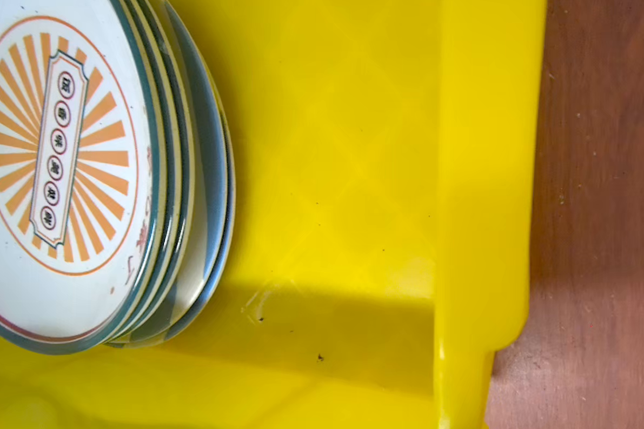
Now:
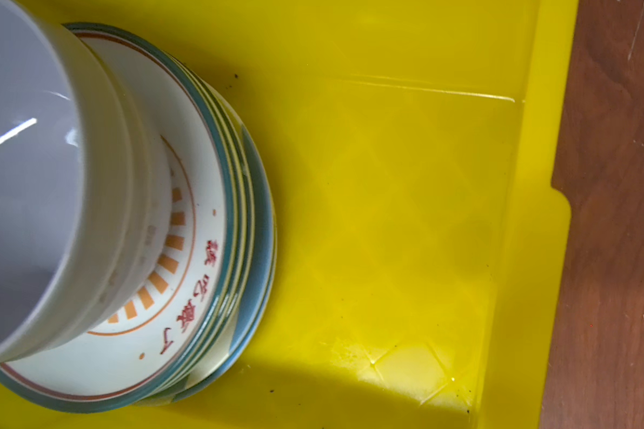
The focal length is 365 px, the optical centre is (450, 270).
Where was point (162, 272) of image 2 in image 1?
[115, 195]
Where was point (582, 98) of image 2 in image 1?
out of view
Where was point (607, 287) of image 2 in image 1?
out of view
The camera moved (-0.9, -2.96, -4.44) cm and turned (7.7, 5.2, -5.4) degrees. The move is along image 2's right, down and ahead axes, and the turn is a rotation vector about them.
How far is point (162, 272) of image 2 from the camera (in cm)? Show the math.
In image 1: (115, 195)
Lens distortion: small
With the camera's turn undone = (115, 195) rotated by (-7.7, -5.2, 5.4) degrees = (65, 206)
Parallax in x = 65 - 162 = -97 px
Pixels from centre = 65 - 450 = -385 px
Depth = (focal length * move right - pixels from centre * move ahead) / parallax = (365 * (-0.9) - (-385) * (-4.44)) / (-97) = (-328.5 - 1709.4) / (-97) = -2037.9 / (-97) = 21.0 cm
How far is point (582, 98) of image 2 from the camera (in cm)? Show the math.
In image 1: out of view, so can't triangulate
Estimated depth ≈ 20.9 cm
